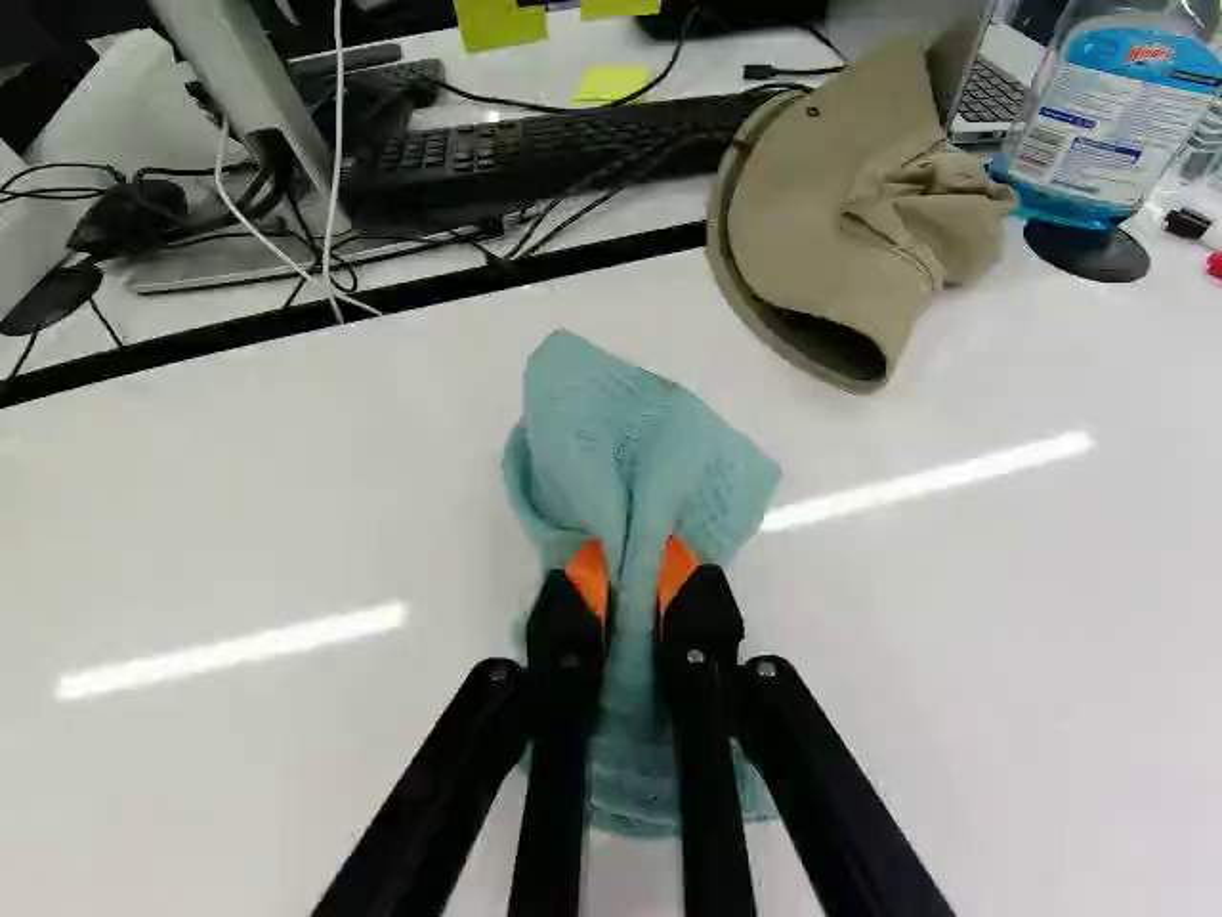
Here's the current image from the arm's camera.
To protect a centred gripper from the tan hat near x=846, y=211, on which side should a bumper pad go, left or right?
right
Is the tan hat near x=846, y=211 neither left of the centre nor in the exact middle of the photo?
yes
